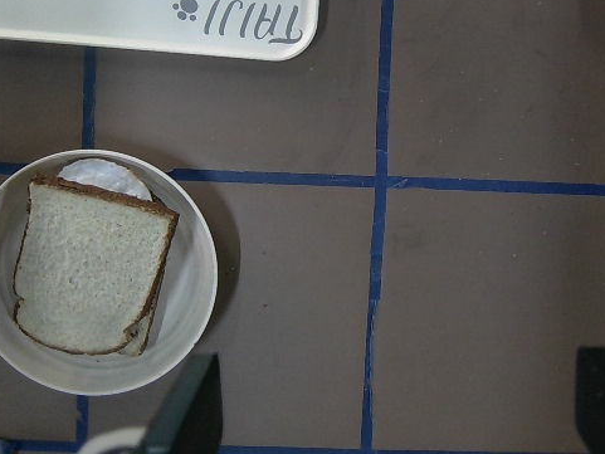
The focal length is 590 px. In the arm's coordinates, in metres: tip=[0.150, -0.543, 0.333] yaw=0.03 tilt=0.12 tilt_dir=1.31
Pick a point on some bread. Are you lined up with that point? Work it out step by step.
Bread: pixel (94, 243)
Where the gripper would land: (353, 222)
Error right in the picture ≈ -0.199 m
Error up in the picture ≈ -0.007 m
Picture right, in the arm's axes = (cos(yaw), sin(yaw)) = (cos(0.03), sin(0.03)) = (1.000, 0.030)
Picture up, in the arm's axes = (-sin(yaw), cos(yaw)) = (-0.030, 1.000)
Move = error right × picture right + error up × picture up = -0.199 × (1.000, 0.030) + (-0.007) × (-0.030, 1.000) = (-0.199, -0.013) m
Goal = tip + move = (0.150, -0.543) + (-0.199, -0.013) = (-0.049, -0.556) m
Distance to move = √((-0.199)² + (-0.013)²) = 0.199 m
Lined up (within 0.02 m)? 0.199 ≥ 0.02, so no
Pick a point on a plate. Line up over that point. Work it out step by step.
Plate: pixel (188, 296)
Where the gripper would land: (353, 222)
Error right in the picture ≈ -0.139 m
Error up in the picture ≈ -0.058 m
Picture right, in the arm's axes = (cos(yaw), sin(yaw)) = (cos(0.03), sin(0.03)) = (1.000, 0.030)
Picture up, in the arm's axes = (-sin(yaw), cos(yaw)) = (-0.030, 1.000)
Move = error right × picture right + error up × picture up = -0.139 × (1.000, 0.030) + (-0.058) × (-0.030, 1.000) = (-0.137, -0.062) m
Goal = tip + move = (0.150, -0.543) + (-0.137, -0.062) = (0.013, -0.605) m
Distance to move = √((-0.137)² + (-0.062)²) = 0.150 m
Already lined up (within 0.02 m)? 0.150 ≥ 0.02, so no
